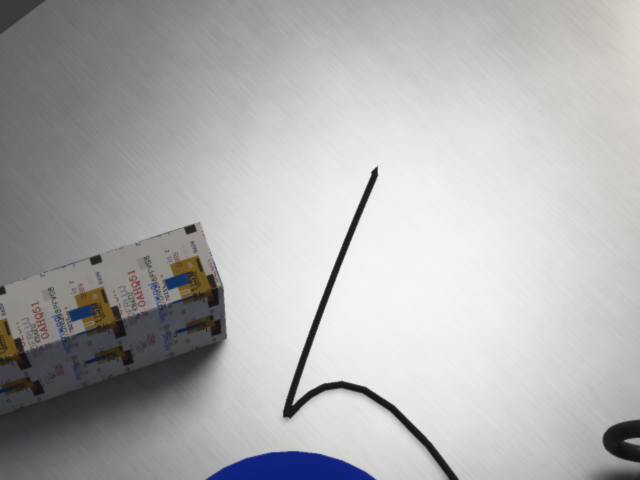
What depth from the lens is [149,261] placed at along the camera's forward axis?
2.726 feet

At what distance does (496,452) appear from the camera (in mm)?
899

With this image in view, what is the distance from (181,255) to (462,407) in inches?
7.81

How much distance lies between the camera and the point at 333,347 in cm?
91.8

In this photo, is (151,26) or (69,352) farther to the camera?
(151,26)

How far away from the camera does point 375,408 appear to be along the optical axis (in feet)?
2.971

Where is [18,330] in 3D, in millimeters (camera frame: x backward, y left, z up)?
(-814, 160, -48)

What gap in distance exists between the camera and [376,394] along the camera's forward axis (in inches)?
35.62

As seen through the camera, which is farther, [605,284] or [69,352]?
[605,284]

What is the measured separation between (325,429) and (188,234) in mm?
150

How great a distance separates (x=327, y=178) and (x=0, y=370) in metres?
0.247

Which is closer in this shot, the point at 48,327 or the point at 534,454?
the point at 48,327

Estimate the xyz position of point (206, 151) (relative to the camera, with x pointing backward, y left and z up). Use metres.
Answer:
(-0.961, 0.071, 0.055)

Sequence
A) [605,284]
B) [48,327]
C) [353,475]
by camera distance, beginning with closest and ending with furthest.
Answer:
[48,327] < [353,475] < [605,284]

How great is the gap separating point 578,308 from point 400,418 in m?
0.131

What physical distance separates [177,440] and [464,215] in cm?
22.5

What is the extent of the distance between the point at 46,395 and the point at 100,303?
10.0 centimetres

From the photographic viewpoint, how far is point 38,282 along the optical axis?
2.704 feet

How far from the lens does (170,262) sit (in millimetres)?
831

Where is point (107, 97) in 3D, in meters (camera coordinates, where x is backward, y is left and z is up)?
(-0.971, 0.135, 0.090)

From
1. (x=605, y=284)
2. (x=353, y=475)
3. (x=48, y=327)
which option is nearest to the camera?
(x=48, y=327)

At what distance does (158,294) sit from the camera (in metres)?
0.824

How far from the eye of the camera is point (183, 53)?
984 millimetres
